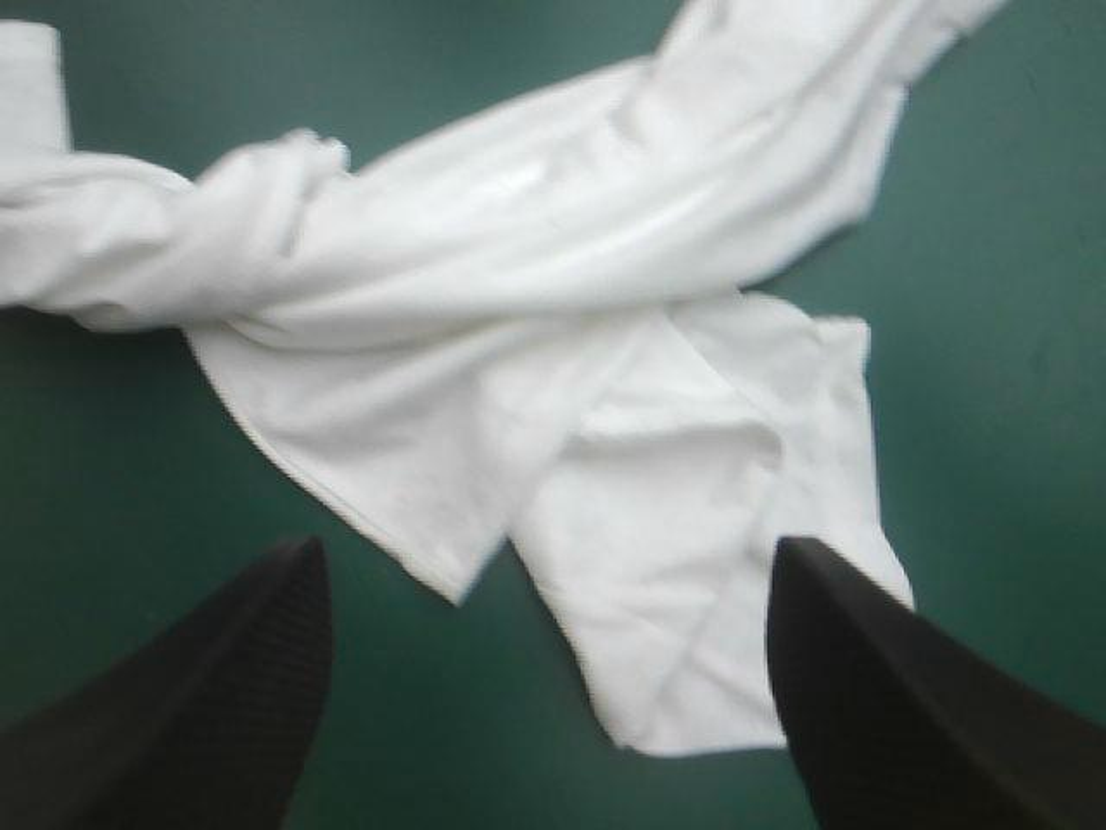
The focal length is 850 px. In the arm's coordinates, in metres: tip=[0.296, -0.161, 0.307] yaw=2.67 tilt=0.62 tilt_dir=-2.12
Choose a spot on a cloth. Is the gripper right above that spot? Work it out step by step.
Cloth: pixel (486, 336)
Spot straight below the gripper: (521, 598)
Offset right in the picture ≈ -0.013 m
Offset up in the picture ≈ 0.105 m
Picture right, in the arm's axes = (cos(yaw), sin(yaw)) = (cos(2.67), sin(2.67)) = (-0.891, 0.454)
Picture up, in the arm's axes = (-sin(yaw), cos(yaw)) = (-0.454, -0.891)
Move = offset right · picture right + offset up · picture up = -0.013 · (-0.891, 0.454) + 0.105 · (-0.454, -0.891) = (-0.036, -0.099) m
Goal = tip + move = (0.296, -0.161) + (-0.036, -0.099) = (0.260, -0.260) m
Length of the move = √((-0.036)² + (-0.099)²) = 0.105 m
Lined up (within 0.02 m)? 0.105 ≥ 0.02, so no
